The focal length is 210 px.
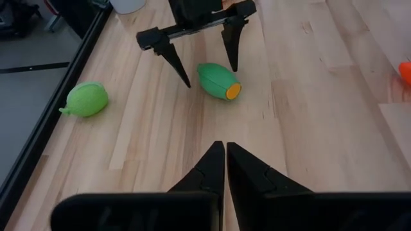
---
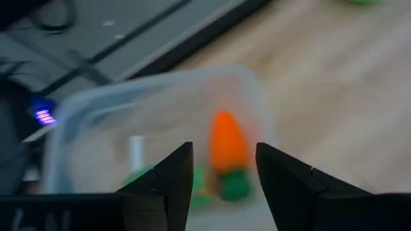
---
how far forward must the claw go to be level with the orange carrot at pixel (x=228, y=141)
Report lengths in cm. 8.5 cm
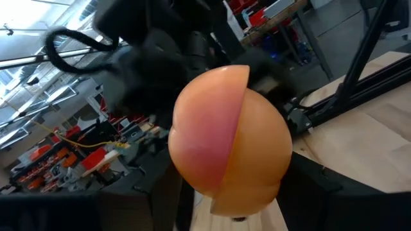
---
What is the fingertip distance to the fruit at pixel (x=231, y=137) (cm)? 3.9 cm
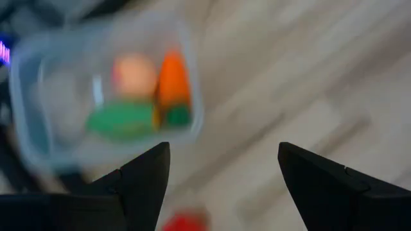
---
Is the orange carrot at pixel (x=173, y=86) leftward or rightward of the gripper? left
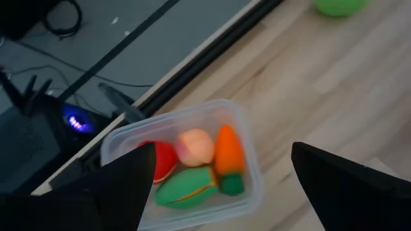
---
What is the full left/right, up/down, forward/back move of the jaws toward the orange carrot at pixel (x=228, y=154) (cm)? right: 1.8 cm, down: 7.9 cm, forward: 13.7 cm
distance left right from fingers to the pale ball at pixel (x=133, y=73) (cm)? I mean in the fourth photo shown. left: 9.1 cm
